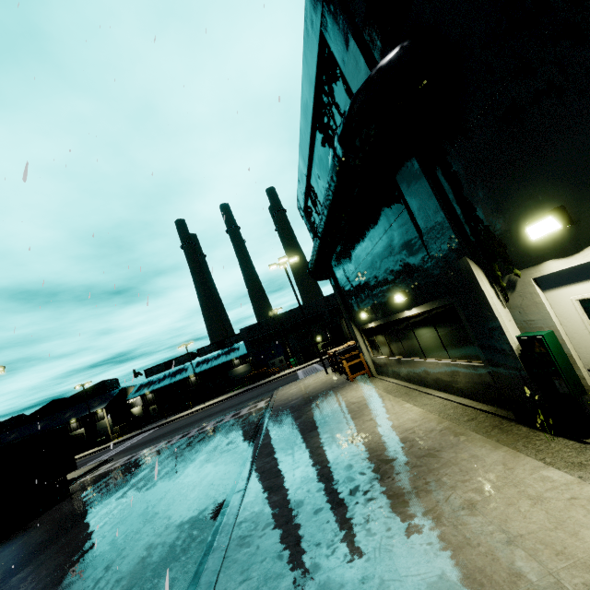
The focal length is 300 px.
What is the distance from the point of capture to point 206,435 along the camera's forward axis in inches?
746

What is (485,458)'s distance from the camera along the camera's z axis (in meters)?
4.79

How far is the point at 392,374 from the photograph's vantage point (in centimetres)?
1314

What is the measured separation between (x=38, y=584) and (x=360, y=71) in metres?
14.4

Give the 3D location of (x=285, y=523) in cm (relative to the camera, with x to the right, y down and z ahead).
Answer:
(-17, 404, 522)

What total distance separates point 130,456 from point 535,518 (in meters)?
27.2

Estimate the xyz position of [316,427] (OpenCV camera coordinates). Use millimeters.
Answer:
(751, 4586, 10227)

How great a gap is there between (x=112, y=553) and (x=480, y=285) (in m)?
10.5

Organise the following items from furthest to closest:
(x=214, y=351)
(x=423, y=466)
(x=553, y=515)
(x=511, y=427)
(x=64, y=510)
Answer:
(x=214, y=351) → (x=64, y=510) → (x=511, y=427) → (x=423, y=466) → (x=553, y=515)

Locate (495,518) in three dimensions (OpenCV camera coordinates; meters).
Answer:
(2.42, 2.70, 3.56)

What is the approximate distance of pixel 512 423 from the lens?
5.80 meters

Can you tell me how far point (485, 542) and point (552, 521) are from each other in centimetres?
75

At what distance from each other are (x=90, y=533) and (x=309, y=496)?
859 cm

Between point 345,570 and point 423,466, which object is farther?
point 423,466

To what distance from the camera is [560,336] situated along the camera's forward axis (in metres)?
4.41

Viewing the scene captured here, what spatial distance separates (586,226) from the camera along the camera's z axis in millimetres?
3531

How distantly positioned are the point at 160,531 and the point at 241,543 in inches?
154

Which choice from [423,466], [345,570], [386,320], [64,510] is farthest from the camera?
[64,510]

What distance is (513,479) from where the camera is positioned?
161 inches

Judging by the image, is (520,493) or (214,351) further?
(214,351)

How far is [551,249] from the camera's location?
13.3 ft

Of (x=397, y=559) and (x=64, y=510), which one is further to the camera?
(x=64, y=510)

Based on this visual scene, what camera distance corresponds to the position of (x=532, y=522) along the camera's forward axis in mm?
3316
